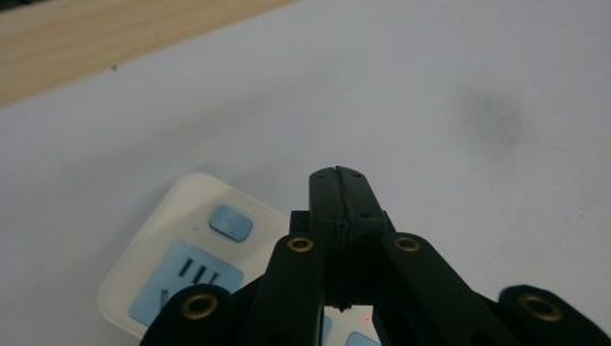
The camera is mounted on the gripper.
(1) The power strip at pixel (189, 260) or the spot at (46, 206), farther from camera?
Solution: spot at (46, 206)
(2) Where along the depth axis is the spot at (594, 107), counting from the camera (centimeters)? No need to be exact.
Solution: 25
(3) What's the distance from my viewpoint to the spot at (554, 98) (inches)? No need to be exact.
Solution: 10
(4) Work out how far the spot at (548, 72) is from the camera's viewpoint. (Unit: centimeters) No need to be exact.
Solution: 26
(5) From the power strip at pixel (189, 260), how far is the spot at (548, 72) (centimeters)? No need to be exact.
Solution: 31
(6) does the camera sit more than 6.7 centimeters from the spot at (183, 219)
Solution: yes
